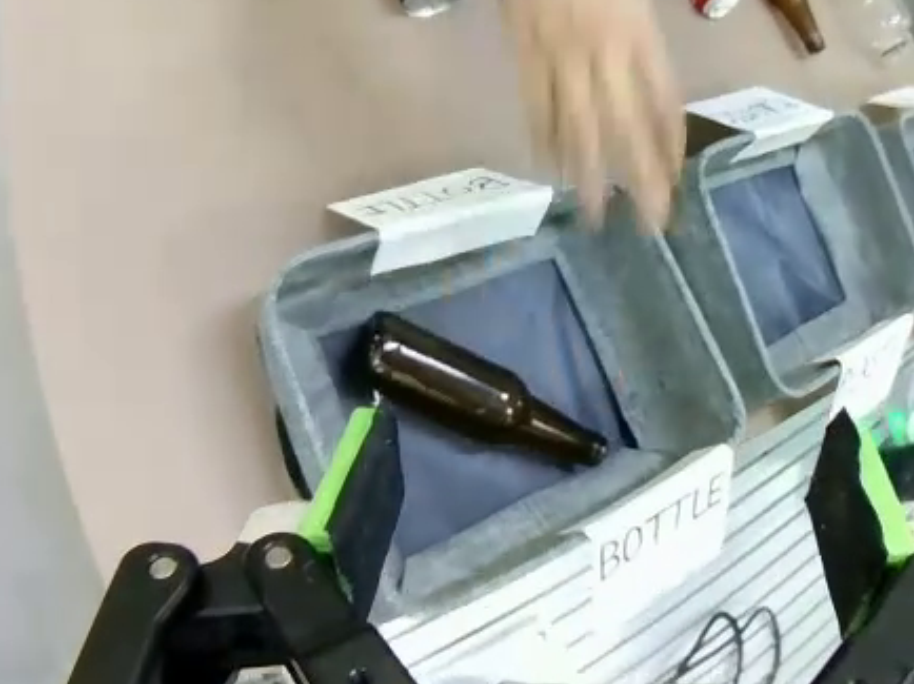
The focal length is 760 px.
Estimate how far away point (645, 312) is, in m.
0.593
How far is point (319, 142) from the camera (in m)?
0.570
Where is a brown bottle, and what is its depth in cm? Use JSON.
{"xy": [422, 371], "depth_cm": 48.2}
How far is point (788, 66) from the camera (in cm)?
85.1
